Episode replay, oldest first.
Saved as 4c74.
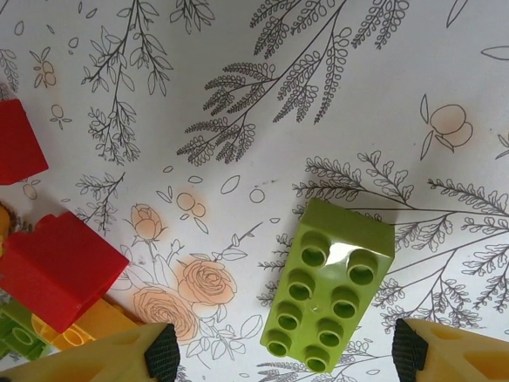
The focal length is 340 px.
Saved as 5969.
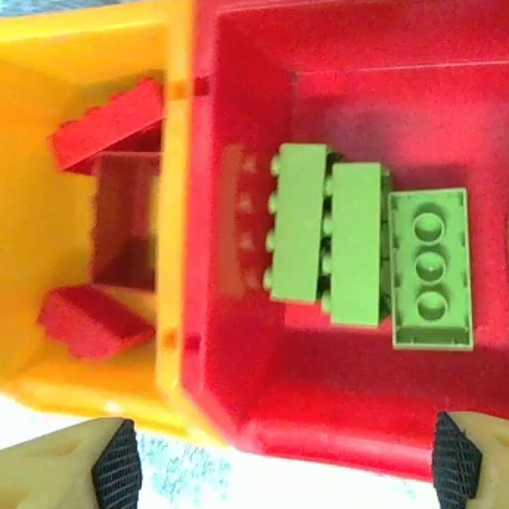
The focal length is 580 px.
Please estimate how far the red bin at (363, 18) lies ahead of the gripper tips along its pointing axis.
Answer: 13.8 centimeters.
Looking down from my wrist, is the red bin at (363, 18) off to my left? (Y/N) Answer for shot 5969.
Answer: N.
